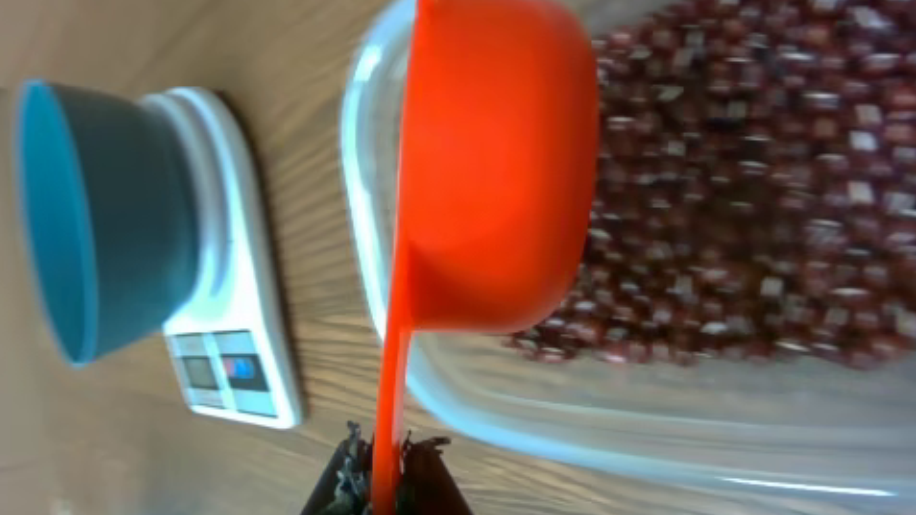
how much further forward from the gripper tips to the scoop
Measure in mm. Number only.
18

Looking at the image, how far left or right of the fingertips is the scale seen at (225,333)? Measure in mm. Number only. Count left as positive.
113

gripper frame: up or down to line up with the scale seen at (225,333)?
down

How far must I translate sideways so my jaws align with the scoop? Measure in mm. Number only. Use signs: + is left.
-14

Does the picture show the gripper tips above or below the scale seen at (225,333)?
below

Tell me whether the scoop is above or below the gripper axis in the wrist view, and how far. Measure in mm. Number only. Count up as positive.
46

